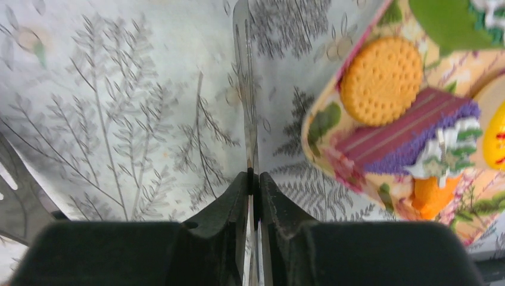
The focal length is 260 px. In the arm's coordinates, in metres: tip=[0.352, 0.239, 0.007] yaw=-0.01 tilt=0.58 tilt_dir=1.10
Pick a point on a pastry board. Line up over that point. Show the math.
Pastry board: pixel (321, 122)
Going straight down, the gripper lands at: (252, 175)
Error right in the image ≈ 0.042 m
Error up in the image ≈ 0.029 m
Image right, in the arm's axes = (cos(yaw), sin(yaw)) = (cos(-0.01), sin(-0.01)) = (1.000, -0.010)
Image up, in the arm's axes = (-sin(yaw), cos(yaw)) = (0.010, 1.000)
Move = error right * image right + error up * image up = 0.042 * (1.000, -0.010) + 0.029 * (0.010, 1.000) = (0.042, 0.029) m
New position = tip + move = (0.352, 0.239) + (0.042, 0.029) = (0.394, 0.268) m
Distance to move = sqrt(0.042^2 + 0.029^2) = 0.051 m
Lined up to begin with (within 0.02 m)? 0.051 >= 0.02, so no
